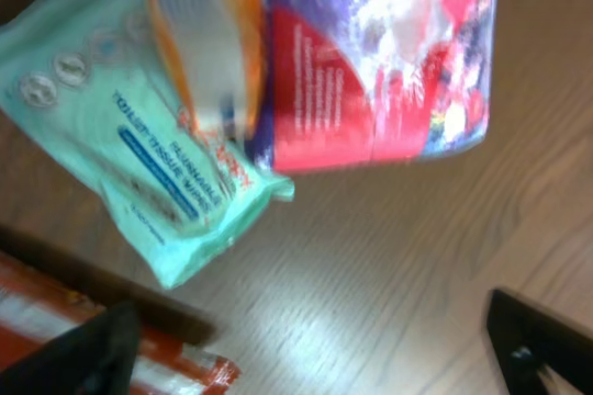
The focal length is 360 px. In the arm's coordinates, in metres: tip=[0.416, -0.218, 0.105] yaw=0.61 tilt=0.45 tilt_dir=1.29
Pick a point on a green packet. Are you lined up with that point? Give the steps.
Green packet: pixel (67, 67)
Where the gripper would land: (240, 240)
Error right in the image ≈ -0.067 m
Error up in the image ≈ 0.077 m
Image right, in the arm's axes = (cos(yaw), sin(yaw)) = (cos(0.61), sin(0.61)) = (0.820, 0.573)
Image up, in the arm's axes = (-sin(yaw), cos(yaw)) = (-0.573, 0.820)
Move = error right * image right + error up * image up = -0.067 * (0.820, 0.573) + 0.077 * (-0.573, 0.820) = (-0.099, 0.025) m
Goal = tip + move = (0.416, -0.218) + (-0.099, 0.025) = (0.317, -0.193) m
Distance to move = sqrt((-0.099)^2 + 0.025^2) = 0.102 m
Lined up (within 0.02 m)? 0.102 >= 0.02, so no
